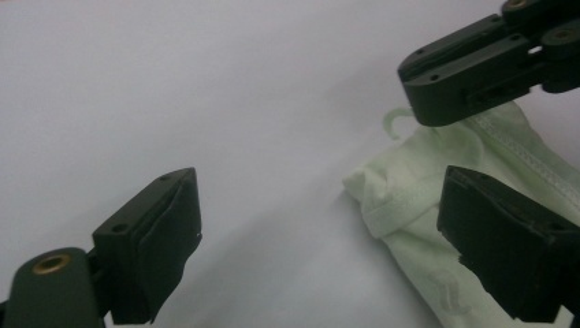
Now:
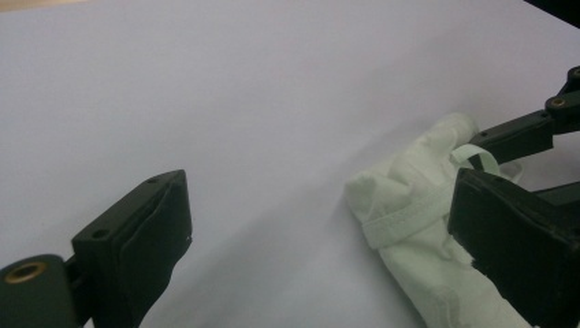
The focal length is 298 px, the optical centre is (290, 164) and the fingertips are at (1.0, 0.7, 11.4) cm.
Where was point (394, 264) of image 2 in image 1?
[396, 251]
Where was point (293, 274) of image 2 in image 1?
[299, 264]
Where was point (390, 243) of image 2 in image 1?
[391, 232]
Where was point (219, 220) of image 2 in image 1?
[224, 216]
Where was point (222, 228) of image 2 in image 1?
[227, 224]
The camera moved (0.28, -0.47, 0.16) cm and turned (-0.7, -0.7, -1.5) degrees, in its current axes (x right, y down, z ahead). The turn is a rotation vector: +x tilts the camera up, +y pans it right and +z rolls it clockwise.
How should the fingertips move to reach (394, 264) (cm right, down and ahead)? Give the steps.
Same point in image 1: (396, 251)
Lens distortion: small
Without the rotation = (396, 251) rotated by (0.7, 0.7, 1.5) degrees = (397, 250)
Shift in y = 250 - 264 = -14 px
Pixels from centre = 250 - 164 = 86 px
Depth = (focal length · move down - pixels from centre · move ahead) / shift = (298 · (-0.47) - 86 · 0.16) / (-14) = (-140.06 - 13.76) / (-14) = -153.82 / (-14) = 11.0 cm
Right of the camera = (x - centre x) · depth / focal length = (394 - 290) · 11.0 / 298 = 3.8 cm
Down from the camera = (y - centre y) · depth / focal length = (264 - 164) · 11.0 / 298 = 3.7 cm
Offset = (right, down, depth) - fingertips = (3.8, 3.7, 11.0) - (1.0, 0.7, 11.4) = (2.8, 3.0, -0.4) cm
Between the fingers? no
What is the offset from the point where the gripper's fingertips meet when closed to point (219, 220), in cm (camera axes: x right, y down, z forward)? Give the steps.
Same point in image 1: (224, 216)
Lens distortion: small
Without the rotation = (224, 216) rotated by (0.7, 0.7, 1.5) degrees = (227, 210)
Shift in y = 210 - 220 = -10 px
Pixels from centre = 210 - 164 = 46 px
Depth = (focal length · move down - pixels from centre · move ahead) / shift = (298 · (-0.47) - 46 · 0.16) / (-10) = (-140.06 - 7.36) / (-10) = -147.42 / (-10) = 14.7 cm
Right of the camera = (x - centre x) · depth / focal length = (219 - 290) · 14.7 / 298 = -3.5 cm
Down from the camera = (y - centre y) · depth / focal length = (220 - 164) · 14.7 / 298 = 2.8 cm
Offset = (right, down, depth) - fingertips = (-3.5, 2.8, 14.7) - (1.0, 0.7, 11.4) = (-4.5, 2.1, 3.3) cm
Between the fingers? no
